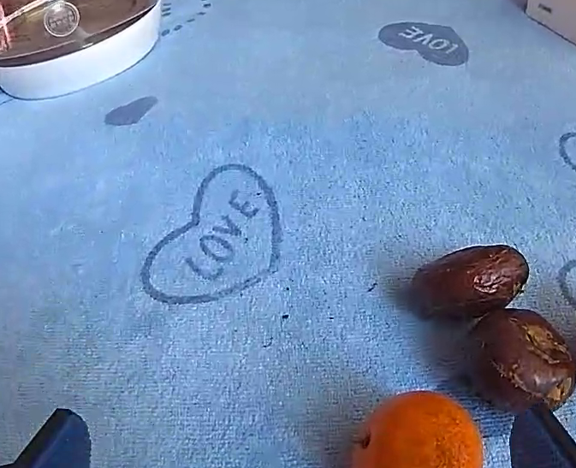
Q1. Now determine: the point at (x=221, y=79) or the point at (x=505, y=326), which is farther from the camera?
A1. The point at (x=221, y=79).

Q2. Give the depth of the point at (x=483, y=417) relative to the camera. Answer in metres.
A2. 0.16 m.

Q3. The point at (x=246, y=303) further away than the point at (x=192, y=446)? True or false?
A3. True.

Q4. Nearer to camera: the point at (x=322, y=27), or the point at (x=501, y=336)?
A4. The point at (x=501, y=336).

